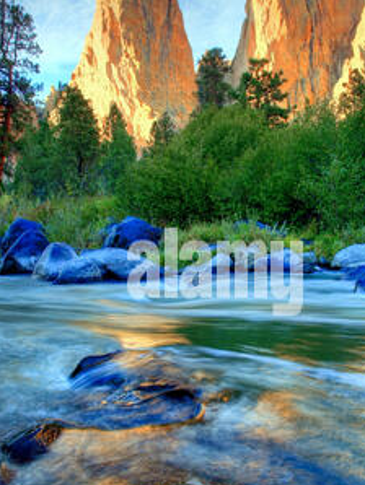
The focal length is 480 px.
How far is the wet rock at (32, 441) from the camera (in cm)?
188.4
